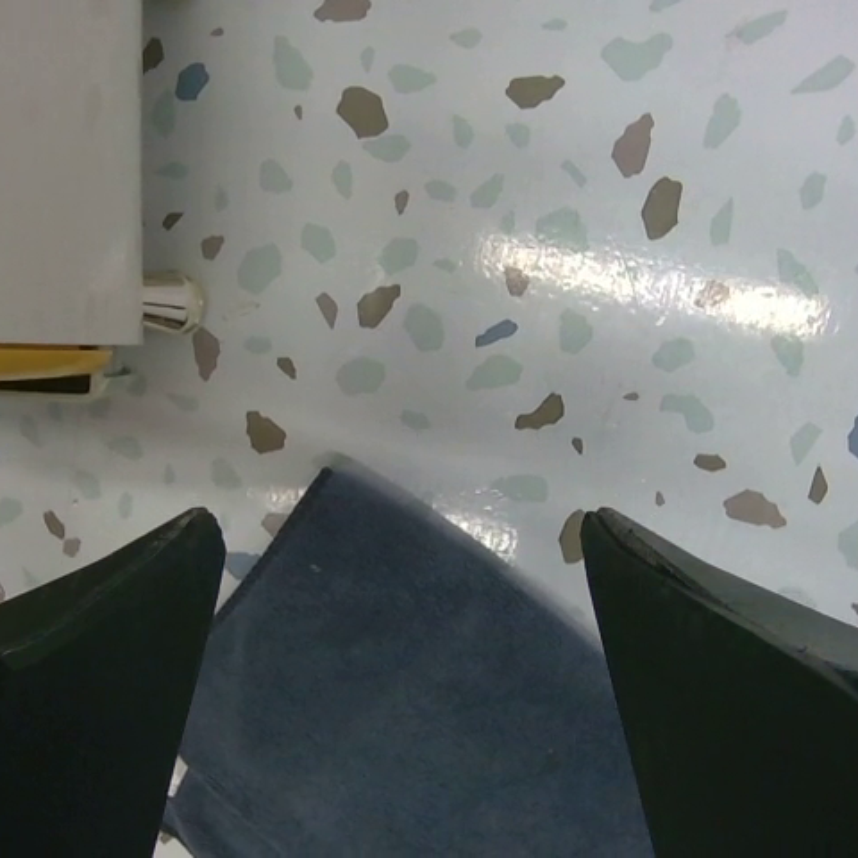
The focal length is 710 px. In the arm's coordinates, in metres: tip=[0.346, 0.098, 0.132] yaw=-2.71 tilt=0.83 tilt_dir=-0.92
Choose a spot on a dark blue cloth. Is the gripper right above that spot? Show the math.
Dark blue cloth: at (394, 705)
Where the gripper would land: (477, 463)
Gap right in the picture ≈ -0.031 m
Gap up in the picture ≈ -0.095 m
Picture right, in the arm's axes = (cos(yaw), sin(yaw)) = (cos(-2.71), sin(-2.71)) = (-0.908, -0.418)
Picture up, in the arm's axes = (-sin(yaw), cos(yaw)) = (0.418, -0.908)
Move = gap right * picture right + gap up * picture up = -0.031 * (-0.908, -0.418) + (-0.095) * (0.418, -0.908) = (-0.012, 0.099) m
New position = tip + move = (0.346, 0.098) + (-0.012, 0.099) = (0.334, 0.197) m
Length of the move = sqrt((-0.012)^2 + 0.099^2) = 0.100 m
Lined up (within 0.02 m)? 0.100 >= 0.02, so no
